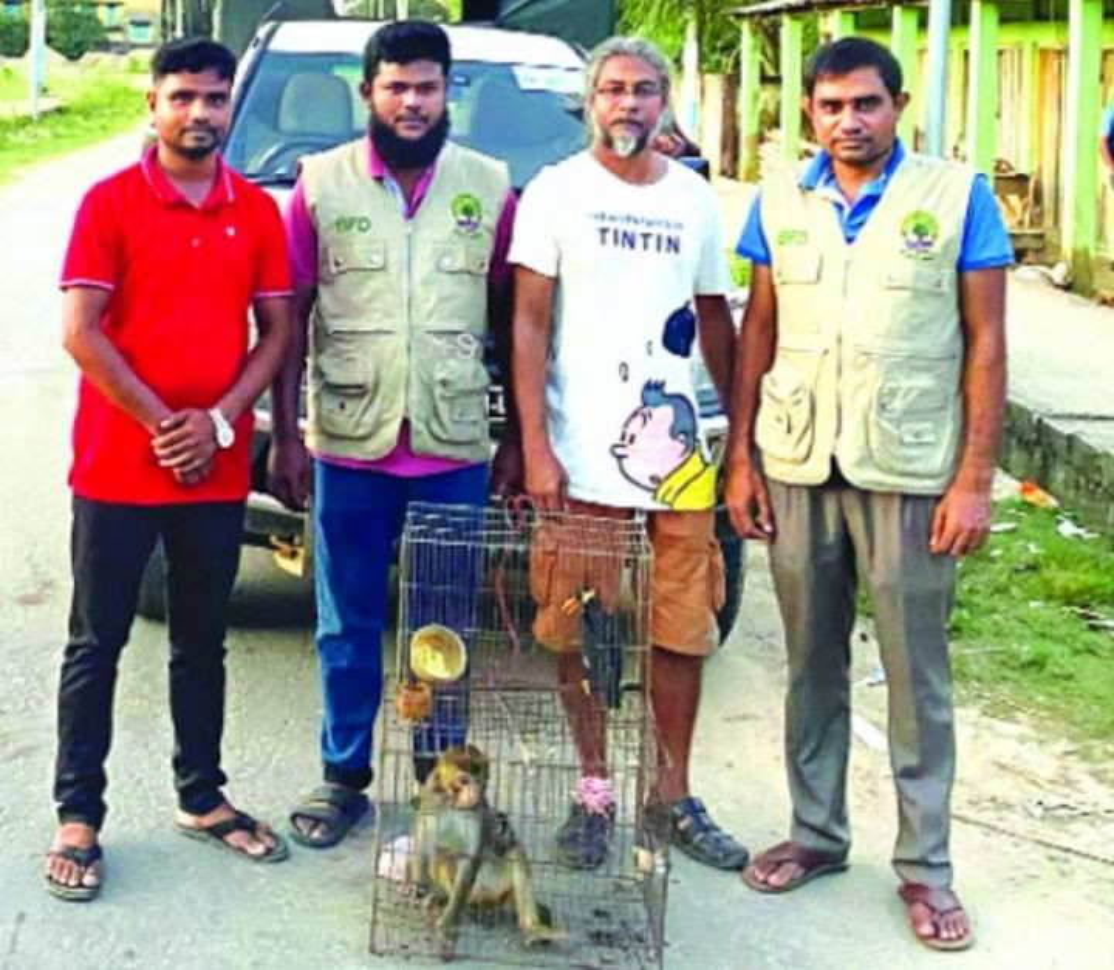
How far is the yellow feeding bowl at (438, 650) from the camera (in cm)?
445.7
